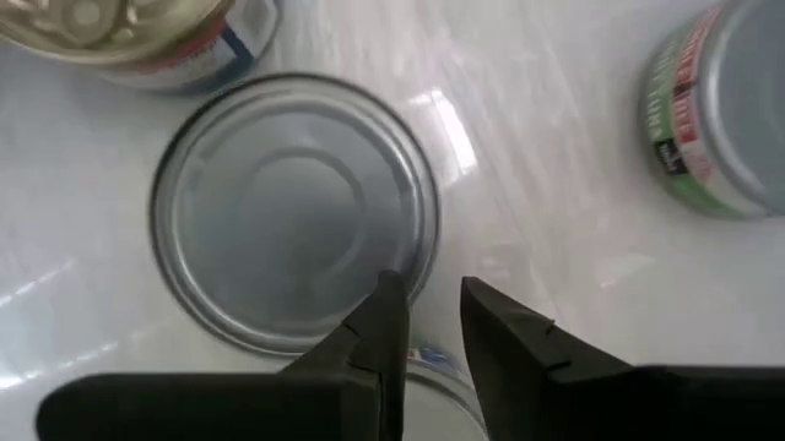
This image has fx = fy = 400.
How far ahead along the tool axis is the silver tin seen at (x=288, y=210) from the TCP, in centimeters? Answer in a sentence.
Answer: The along-axis distance from the fingertips to the silver tin seen at (x=288, y=210) works out to 3.7 centimeters.
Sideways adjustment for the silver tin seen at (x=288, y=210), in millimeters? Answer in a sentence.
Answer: The arm's lateral step to align the jaws with the silver tin seen at (x=288, y=210) is 50 millimeters left.
